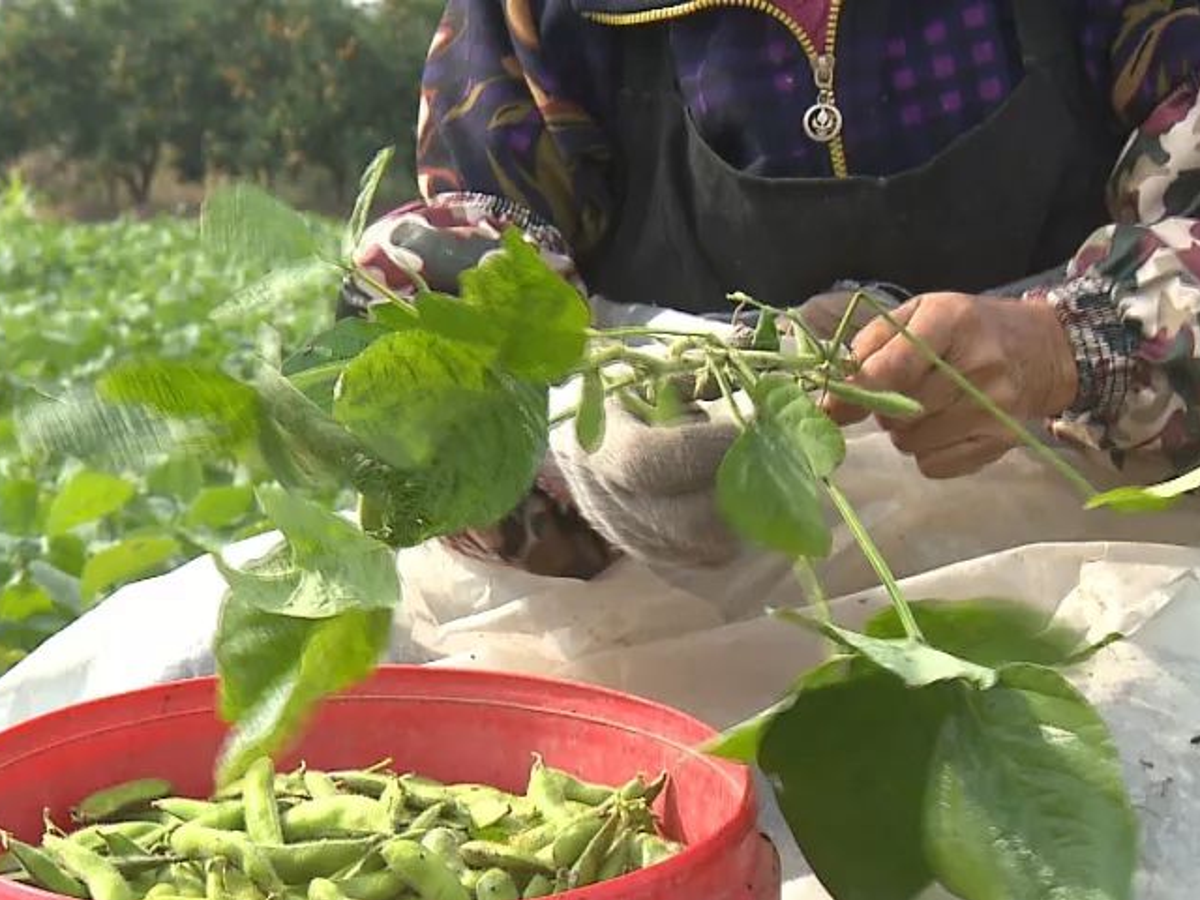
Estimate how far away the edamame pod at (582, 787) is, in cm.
110.7
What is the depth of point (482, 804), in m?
1.103
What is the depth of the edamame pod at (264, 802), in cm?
106.9
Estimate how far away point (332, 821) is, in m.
1.069
